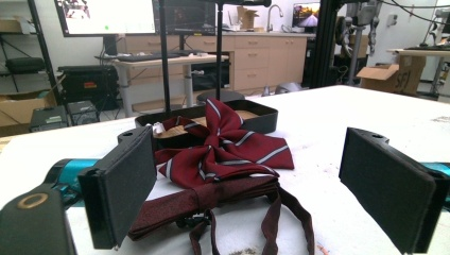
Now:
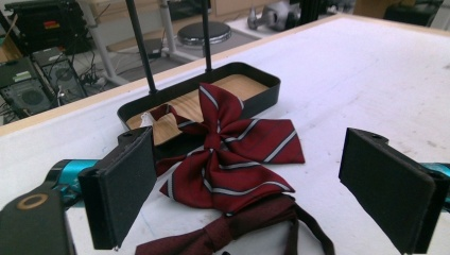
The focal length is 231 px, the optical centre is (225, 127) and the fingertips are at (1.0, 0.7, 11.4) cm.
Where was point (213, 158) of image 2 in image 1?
[210, 153]
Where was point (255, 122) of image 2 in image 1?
[251, 133]
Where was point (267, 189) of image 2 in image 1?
[253, 167]
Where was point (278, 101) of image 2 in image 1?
[276, 130]
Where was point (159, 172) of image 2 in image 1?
[160, 161]
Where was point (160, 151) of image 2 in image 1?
[163, 146]
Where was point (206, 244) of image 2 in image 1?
[192, 197]
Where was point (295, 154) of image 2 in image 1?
[286, 161]
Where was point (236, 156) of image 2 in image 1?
[231, 155]
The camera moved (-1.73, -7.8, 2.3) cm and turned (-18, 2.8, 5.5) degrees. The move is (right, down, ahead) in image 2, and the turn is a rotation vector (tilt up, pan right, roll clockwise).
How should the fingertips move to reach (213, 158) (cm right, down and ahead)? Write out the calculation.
Match in image 1: (210, 153)
Lens distortion: small
Without the rotation = (210, 153) rotated by (18, -2.8, -5.5) degrees = (197, 82)
Shift in y = 82 - 158 = -76 px
Pixels from centre = 82 - 127 = -45 px
Depth = (focal length * move down - pixels from centre * move ahead) / shift = (231 * (-7.8) - (-45) * 2.3) / (-76) = (-1801.8 - (-103.5)) / (-76) = -1698.3 / (-76) = 22.3 cm
Right of the camera = (x - centre x) * depth / focal length = (213 - 225) * 22.3 / 231 = -1.2 cm
Down from the camera = (y - centre y) * depth / focal length = (158 - 127) * 22.3 / 231 = 3.0 cm
Offset = (right, down, depth) - fingertips = (-1.2, 3.0, 22.3) - (1.0, 0.7, 11.4) = (-2.2, 2.3, 10.9) cm
If I closed now, would that point be between the fingertips? no
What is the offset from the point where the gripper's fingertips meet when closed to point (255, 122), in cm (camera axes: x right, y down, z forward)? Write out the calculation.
Match in image 1: (251, 133)
Lens distortion: small
Without the rotation = (251, 133) rotated by (18, -2.8, -5.5) degrees = (237, 57)
Shift in y = 57 - 122 = -65 px
Pixels from centre = 57 - 127 = -70 px
Depth = (focal length * move down - pixels from centre * move ahead) / shift = (231 * (-7.8) - (-70) * 2.3) / (-65) = (-1801.8 - (-161)) / (-65) = -1640.8 / (-65) = 25.2 cm
Right of the camera = (x - centre x) * depth / focal length = (255 - 225) * 25.2 / 231 = 3.3 cm
Down from the camera = (y - centre y) * depth / focal length = (122 - 127) * 25.2 / 231 = -0.5 cm
Offset = (right, down, depth) - fingertips = (3.3, -0.5, 25.2) - (1.0, 0.7, 11.4) = (2.3, -1.2, 13.8) cm
If I closed now, would that point be between the fingertips? no
